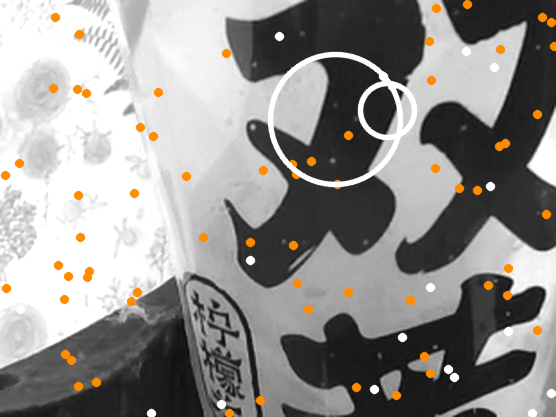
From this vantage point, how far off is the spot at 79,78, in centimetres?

Close to 43.7cm.

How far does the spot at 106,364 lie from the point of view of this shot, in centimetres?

The depth is 8.4cm.

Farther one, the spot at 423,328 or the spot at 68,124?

The spot at 68,124, I'd say.

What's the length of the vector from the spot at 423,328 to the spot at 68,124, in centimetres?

Looks like 40.1cm.

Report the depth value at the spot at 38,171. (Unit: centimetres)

Somewhere near 43.9cm.

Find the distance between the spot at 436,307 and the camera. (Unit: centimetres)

About 6.3cm.

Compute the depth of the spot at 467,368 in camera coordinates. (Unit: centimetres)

The camera is 6.7cm from the spot at 467,368.

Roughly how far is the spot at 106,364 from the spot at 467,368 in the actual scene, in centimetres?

I get 4.1cm.

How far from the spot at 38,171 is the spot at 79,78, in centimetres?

About 6.0cm, straight-line.

